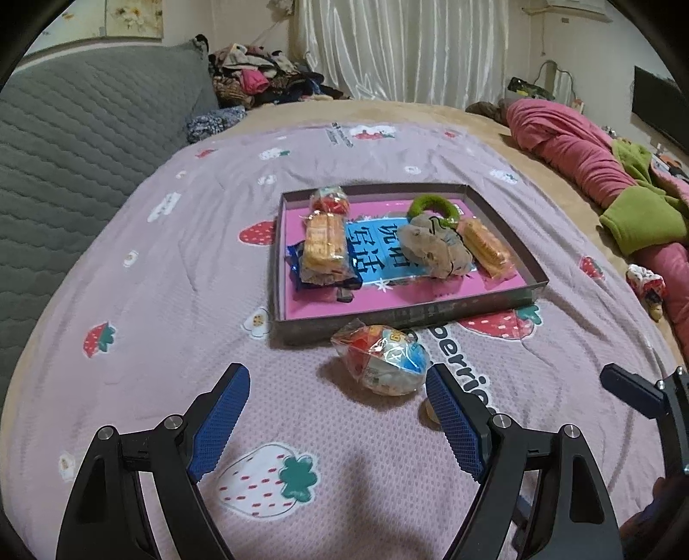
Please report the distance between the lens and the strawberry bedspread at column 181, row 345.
~8.9 inches.
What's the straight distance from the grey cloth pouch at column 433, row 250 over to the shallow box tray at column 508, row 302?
~4.2 inches.
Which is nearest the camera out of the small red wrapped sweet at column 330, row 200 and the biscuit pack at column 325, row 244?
The biscuit pack.
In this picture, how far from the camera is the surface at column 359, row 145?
~22.0 inches.
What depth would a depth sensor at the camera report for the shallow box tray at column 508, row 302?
~9.8 inches.
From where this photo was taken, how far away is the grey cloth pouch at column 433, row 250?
~9.5 inches.
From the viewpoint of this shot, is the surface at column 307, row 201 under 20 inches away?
Yes.
